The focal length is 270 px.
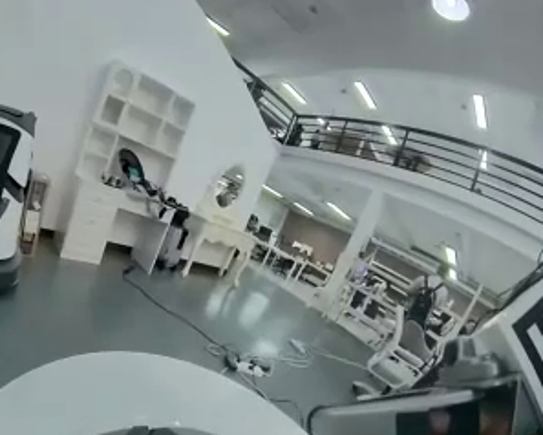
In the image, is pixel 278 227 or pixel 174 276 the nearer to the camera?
pixel 174 276

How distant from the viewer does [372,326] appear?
4.756 m

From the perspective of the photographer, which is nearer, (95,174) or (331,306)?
(95,174)

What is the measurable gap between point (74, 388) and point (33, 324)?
129.3 cm

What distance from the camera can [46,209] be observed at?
212.5 cm

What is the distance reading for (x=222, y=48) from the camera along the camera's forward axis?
10.623ft

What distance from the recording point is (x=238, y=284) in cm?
400.9

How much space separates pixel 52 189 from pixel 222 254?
95.99 inches

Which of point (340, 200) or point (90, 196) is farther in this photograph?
point (340, 200)

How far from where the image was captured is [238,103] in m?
3.613

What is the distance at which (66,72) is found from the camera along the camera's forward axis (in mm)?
2020

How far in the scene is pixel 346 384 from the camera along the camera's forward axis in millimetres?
2431

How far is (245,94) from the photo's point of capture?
12.055 feet

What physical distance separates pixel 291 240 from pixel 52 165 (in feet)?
24.164

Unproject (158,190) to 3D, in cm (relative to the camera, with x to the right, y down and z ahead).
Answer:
(-104.0, -28.9, 252.9)

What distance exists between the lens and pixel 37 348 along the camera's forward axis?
0.851 metres

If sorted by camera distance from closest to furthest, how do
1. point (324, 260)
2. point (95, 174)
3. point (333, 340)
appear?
point (95, 174)
point (333, 340)
point (324, 260)

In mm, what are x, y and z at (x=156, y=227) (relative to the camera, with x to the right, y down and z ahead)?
(-1184, 70, 2773)

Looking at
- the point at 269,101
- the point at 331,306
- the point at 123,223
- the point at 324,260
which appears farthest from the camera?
the point at 324,260

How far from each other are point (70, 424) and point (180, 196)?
3277 mm

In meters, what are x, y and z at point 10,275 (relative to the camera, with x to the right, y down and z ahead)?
(-1.405, 0.244, 1.034)

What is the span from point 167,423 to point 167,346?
1.484m

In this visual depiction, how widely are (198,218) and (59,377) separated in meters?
3.131
